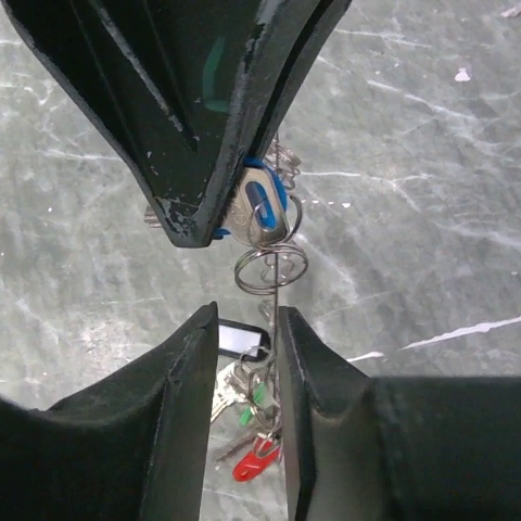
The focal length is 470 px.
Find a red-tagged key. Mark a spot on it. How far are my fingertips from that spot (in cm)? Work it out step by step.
Where the fingertips would meet: pixel (248, 317), depth ≈ 14.9 cm
Red-tagged key: pixel (259, 458), depth ≈ 27.4 cm
Ahead = object depth − fingertip depth = 27.4 − 14.9 = 12.5 cm
Right of the fingertips ≈ 0.2 cm
Down from the fingertips ≈ 9.8 cm
Total distance = √(ahead² + right² + down²) = √(12.5² + 0.2² + 9.8²) = 15.9 cm
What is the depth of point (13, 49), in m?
0.383
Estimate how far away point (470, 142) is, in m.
0.328
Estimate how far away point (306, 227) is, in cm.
31.7
